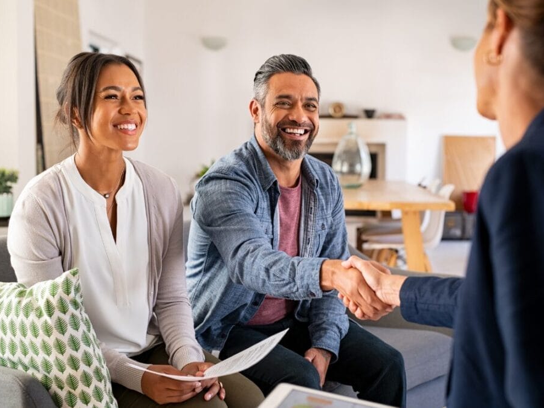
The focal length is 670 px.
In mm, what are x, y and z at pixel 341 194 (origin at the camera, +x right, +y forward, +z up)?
(226, 2161, 29)

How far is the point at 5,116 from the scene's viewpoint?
15.8 ft

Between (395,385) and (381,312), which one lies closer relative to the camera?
(381,312)

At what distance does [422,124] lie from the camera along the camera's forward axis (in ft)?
27.2

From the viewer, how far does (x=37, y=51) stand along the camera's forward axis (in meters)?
5.02

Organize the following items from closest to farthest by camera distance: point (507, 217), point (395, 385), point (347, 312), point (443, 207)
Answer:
point (507, 217)
point (395, 385)
point (347, 312)
point (443, 207)

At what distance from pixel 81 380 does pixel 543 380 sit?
906 mm

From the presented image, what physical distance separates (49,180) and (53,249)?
16cm

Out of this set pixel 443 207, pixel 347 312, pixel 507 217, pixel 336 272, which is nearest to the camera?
pixel 507 217

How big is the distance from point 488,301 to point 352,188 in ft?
12.9

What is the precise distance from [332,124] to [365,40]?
118 centimetres

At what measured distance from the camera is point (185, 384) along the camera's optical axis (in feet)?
4.88

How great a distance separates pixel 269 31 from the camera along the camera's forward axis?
8.27 m

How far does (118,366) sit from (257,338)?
448 mm

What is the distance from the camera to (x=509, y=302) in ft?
2.32

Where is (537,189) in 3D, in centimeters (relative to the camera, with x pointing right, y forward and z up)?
(28, 71, 2)

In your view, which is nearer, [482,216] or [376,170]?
[482,216]

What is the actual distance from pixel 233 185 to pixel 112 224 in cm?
36

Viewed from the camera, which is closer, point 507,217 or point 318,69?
point 507,217

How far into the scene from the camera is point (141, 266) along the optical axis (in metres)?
1.65

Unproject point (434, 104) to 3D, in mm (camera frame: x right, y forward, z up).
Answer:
(2021, 8294, 1234)

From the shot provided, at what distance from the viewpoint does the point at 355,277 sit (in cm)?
156

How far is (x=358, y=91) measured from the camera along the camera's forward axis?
8345 millimetres
